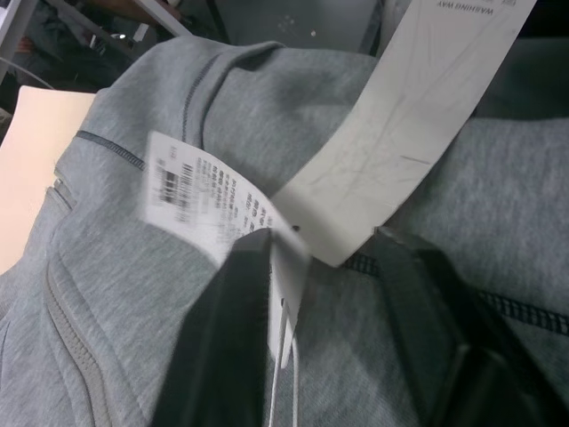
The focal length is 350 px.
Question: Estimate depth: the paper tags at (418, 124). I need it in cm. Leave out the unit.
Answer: 13

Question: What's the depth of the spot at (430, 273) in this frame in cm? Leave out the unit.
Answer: 7

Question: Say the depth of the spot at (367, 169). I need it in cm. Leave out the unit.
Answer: 13

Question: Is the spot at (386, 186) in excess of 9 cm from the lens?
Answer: yes

